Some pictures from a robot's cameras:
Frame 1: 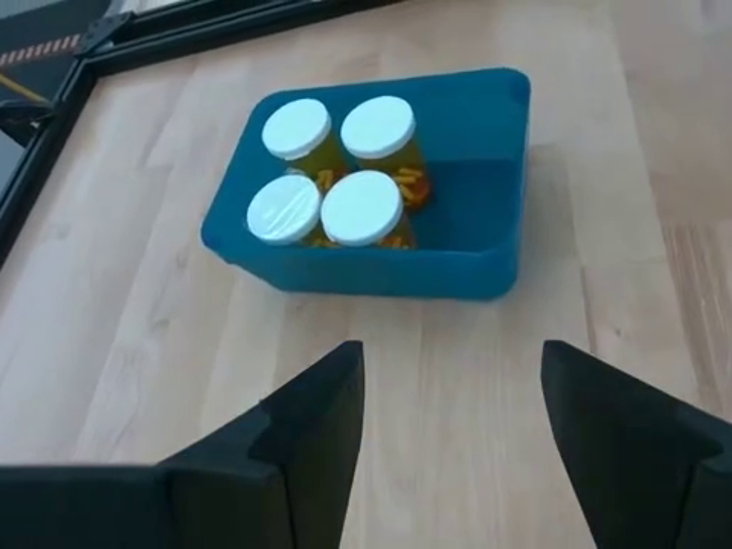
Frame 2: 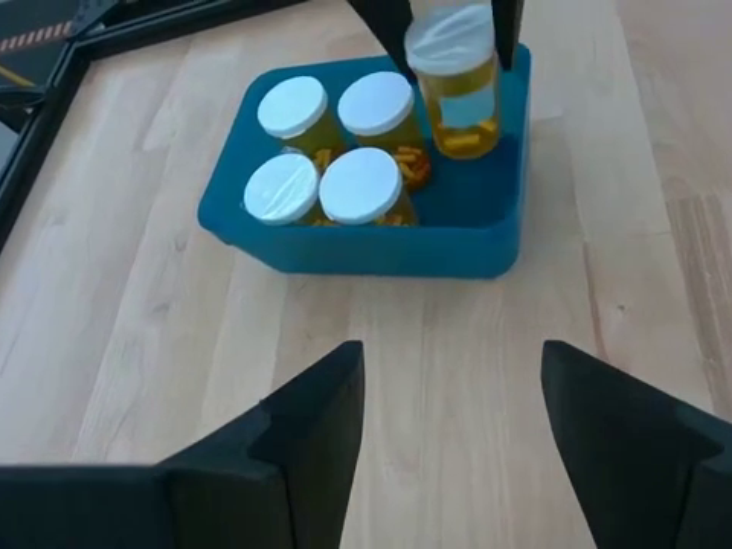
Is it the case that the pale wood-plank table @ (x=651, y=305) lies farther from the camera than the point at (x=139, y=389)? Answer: No.
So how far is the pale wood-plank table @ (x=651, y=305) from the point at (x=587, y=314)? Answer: From the pale wood-plank table @ (x=651, y=305) to the point at (x=587, y=314) it is 3.2 centimeters.
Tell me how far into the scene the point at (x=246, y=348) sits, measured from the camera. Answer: The image puts the point at (x=246, y=348) at a depth of 32.2 centimeters.
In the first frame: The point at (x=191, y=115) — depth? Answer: From where the picture was taken, the point at (x=191, y=115) is about 48.4 centimeters away.
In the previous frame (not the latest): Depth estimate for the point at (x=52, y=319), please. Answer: Measured from the camera, the point at (x=52, y=319) is 41.0 centimeters away.
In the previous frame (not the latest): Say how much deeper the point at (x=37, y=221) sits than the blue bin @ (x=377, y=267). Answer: The additional distance from the camera to the point at (x=37, y=221), beyond the blue bin @ (x=377, y=267), is 22.3 centimeters.
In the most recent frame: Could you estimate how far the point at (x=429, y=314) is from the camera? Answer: The distance from the camera to the point at (x=429, y=314) is 28.5 centimeters.
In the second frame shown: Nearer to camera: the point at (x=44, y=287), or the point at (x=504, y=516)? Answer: The point at (x=44, y=287) and the point at (x=504, y=516) differ in depth, and the closer of them is the point at (x=504, y=516).
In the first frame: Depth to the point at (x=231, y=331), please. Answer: The camera is separated from the point at (x=231, y=331) by 34.1 centimeters.
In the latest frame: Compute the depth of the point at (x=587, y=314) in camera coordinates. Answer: The point at (x=587, y=314) appears at a camera distance of 25.0 centimeters.
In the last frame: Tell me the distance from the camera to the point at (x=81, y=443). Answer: The point at (x=81, y=443) has a depth from the camera of 33.6 centimeters.
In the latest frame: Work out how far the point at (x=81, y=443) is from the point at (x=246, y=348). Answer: Measured point to point, the point at (x=81, y=443) and the point at (x=246, y=348) are 12.7 centimeters apart.
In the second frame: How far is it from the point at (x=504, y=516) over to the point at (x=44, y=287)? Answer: A string stretched from the point at (x=504, y=516) to the point at (x=44, y=287) would measure 39.4 centimeters.
